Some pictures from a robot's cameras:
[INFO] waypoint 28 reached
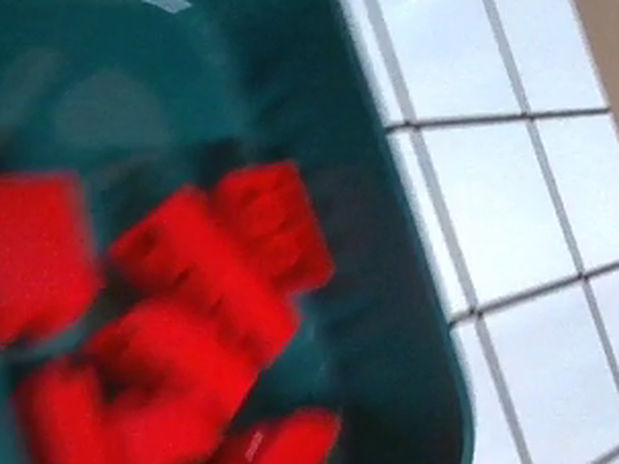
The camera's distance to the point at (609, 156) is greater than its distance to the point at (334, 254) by 20 cm.
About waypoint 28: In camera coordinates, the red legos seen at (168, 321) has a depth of 26 cm.
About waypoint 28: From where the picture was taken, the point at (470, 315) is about 40 cm away.
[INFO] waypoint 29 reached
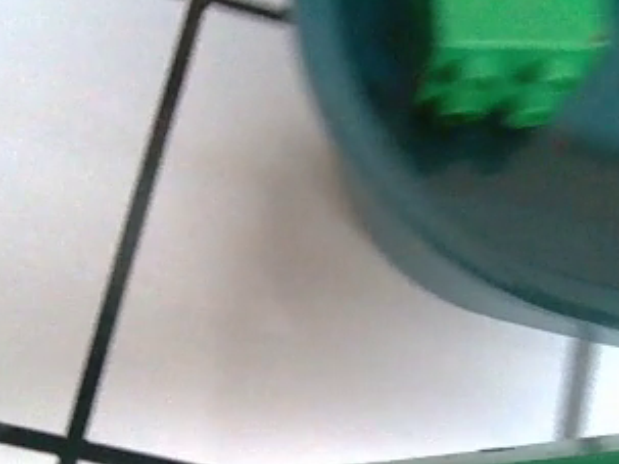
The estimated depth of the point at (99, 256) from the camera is 17 cm.
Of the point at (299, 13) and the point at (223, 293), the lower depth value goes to the point at (299, 13).
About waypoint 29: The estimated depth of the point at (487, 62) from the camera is 15 cm.
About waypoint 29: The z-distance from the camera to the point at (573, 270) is 17 cm.
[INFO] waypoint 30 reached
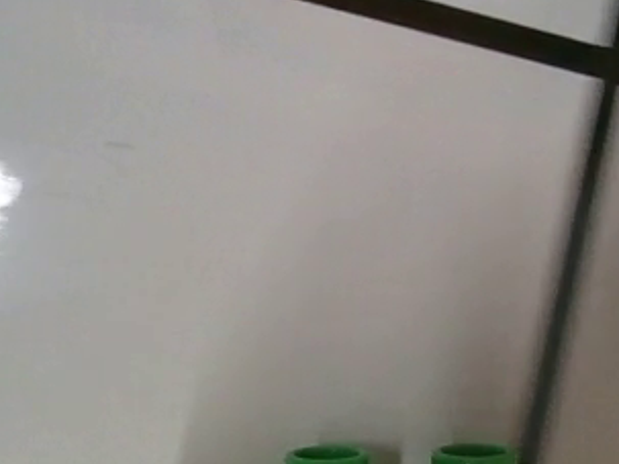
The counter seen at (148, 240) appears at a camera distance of 10 cm.
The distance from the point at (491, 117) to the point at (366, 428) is 4 cm.
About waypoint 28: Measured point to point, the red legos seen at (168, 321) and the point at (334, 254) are 8 cm apart.
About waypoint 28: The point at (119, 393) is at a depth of 26 cm.
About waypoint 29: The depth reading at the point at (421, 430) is 16 cm.
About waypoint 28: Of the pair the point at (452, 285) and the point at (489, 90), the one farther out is the point at (489, 90).
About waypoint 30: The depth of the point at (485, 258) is 10 cm.
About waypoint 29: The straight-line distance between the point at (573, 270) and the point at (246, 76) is 8 cm.
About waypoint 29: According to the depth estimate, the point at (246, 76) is 18 cm from the camera.
